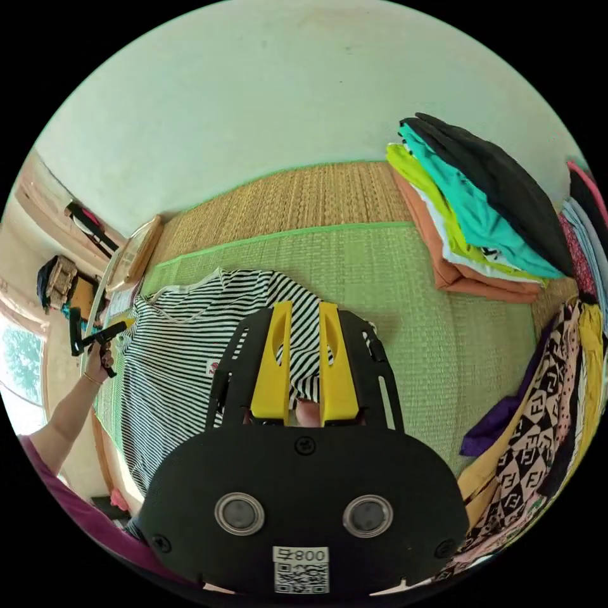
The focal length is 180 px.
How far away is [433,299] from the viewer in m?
0.222

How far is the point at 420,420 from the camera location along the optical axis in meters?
0.176

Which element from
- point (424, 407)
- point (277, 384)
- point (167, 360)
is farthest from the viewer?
point (167, 360)

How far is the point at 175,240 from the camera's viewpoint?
505 millimetres

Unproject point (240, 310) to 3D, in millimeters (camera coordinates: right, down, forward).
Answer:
(-113, 3, 309)

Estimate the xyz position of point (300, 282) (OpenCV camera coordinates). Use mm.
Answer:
(-4, -44, 301)

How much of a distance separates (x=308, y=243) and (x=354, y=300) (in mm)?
144

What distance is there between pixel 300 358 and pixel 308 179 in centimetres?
43.0

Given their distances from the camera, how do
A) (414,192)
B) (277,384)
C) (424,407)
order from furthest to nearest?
(414,192), (424,407), (277,384)

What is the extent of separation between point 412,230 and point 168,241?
75.8 centimetres

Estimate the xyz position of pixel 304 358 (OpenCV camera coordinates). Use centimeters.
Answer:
(0.2, 7.1, 24.6)

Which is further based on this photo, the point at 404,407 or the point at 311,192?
the point at 311,192

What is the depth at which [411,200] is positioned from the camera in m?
0.253

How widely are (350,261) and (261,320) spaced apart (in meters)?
0.231

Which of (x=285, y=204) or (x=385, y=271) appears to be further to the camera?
(x=285, y=204)

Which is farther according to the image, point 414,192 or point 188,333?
point 188,333

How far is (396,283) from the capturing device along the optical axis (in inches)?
9.85

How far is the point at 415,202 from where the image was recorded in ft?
0.801

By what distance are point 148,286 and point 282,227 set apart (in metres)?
0.513

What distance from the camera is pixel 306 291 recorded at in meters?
0.280

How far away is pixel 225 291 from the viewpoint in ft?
1.089

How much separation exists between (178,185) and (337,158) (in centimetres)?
54.8

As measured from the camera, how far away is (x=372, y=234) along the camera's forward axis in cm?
29.0
